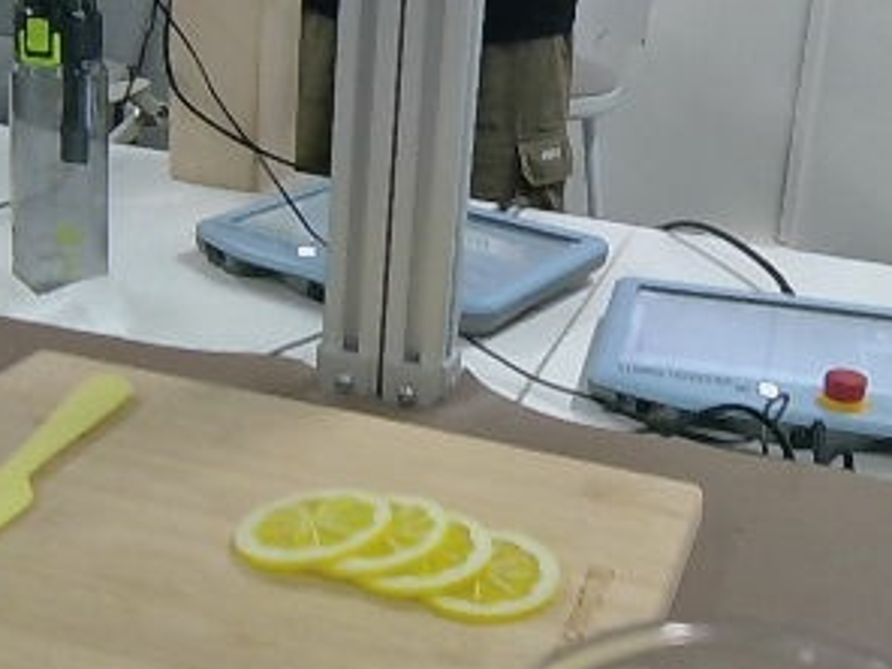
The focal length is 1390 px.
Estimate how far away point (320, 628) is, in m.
0.484
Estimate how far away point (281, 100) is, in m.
1.407
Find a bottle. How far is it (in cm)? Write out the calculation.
Pixel: (55, 22)
Endpoints: (10, 138), (106, 138)
Size in the image = 106 - 10 = 96 px
True size ~ 6.7 cm
Distance = focal length * true size / size in the image = 1390 * 6.7 / 96 = 97.0 cm
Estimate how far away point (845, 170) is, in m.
2.593
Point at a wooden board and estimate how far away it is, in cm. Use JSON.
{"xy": [100, 640], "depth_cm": 46.4}
